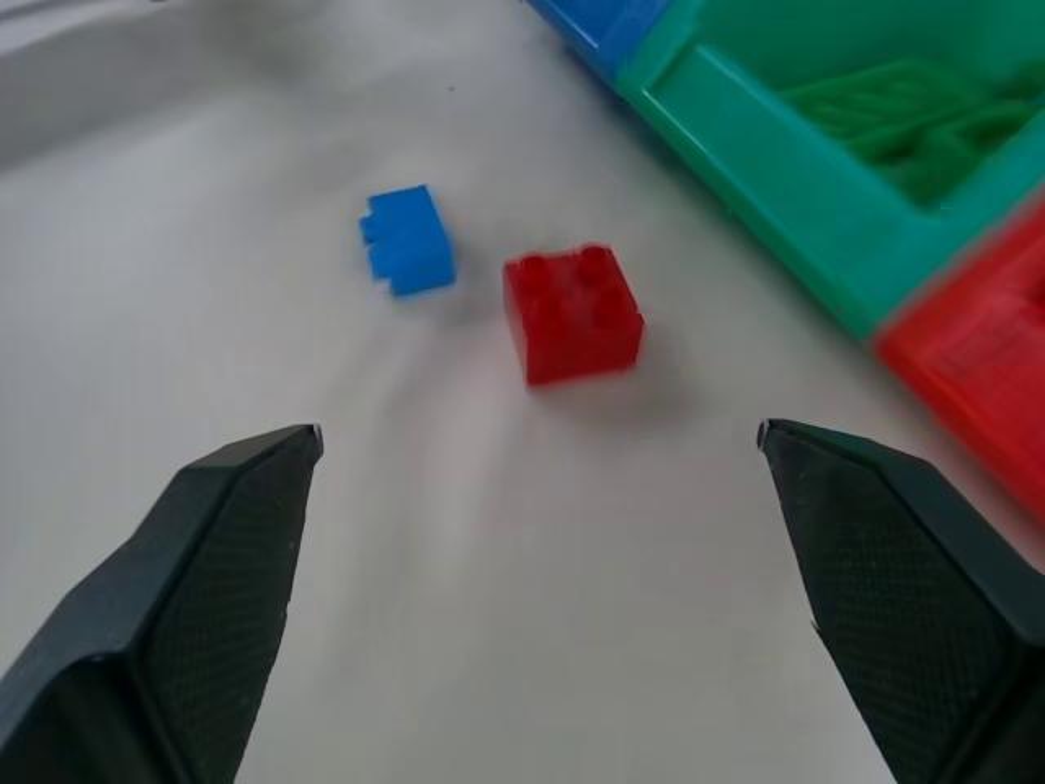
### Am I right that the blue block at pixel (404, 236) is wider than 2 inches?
no

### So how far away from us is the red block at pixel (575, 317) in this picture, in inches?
It's about 6.5 inches away.

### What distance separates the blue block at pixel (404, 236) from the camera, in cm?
19.5 centimeters, roughly.

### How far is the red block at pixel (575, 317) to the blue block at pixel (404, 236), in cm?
Best guess: 6.4 centimeters.

